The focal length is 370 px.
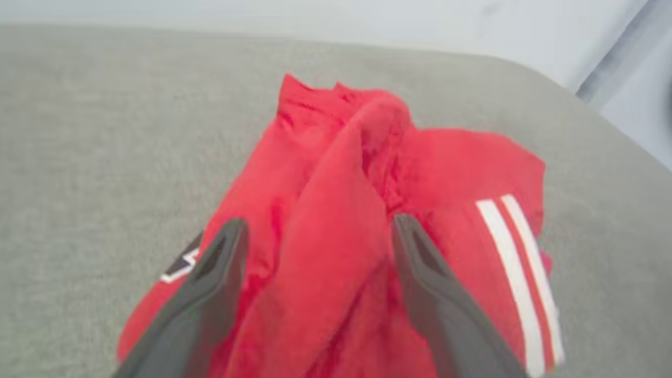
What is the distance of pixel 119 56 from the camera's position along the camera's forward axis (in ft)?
0.921

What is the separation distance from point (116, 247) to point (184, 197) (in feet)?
0.138

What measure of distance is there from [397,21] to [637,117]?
81.8 centimetres

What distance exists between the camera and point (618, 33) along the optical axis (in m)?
0.939

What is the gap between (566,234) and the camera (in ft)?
0.874

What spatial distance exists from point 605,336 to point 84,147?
32.9 cm

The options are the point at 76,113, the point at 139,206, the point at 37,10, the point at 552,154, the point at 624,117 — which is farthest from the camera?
the point at 624,117

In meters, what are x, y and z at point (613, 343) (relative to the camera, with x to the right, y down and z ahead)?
(0.170, 0.095, 0.212)

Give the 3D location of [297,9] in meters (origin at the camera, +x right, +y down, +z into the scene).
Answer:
(-0.060, -0.280, 0.570)

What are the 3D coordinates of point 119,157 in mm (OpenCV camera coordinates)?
(-122, -18, 204)

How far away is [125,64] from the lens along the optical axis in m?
0.273

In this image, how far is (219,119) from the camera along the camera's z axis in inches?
9.83

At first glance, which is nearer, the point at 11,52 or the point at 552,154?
the point at 11,52

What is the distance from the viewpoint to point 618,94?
38.62 inches

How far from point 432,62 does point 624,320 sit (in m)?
0.331

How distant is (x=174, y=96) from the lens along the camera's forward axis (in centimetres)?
25.6

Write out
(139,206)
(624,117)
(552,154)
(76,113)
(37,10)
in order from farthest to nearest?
(624,117), (37,10), (552,154), (76,113), (139,206)

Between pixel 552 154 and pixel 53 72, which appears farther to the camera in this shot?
pixel 552 154

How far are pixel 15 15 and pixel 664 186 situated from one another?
79.0 centimetres

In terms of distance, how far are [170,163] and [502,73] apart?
0.448 m

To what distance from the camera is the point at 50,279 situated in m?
0.148

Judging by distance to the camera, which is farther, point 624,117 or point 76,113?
point 624,117

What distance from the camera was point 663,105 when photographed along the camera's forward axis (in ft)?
3.116
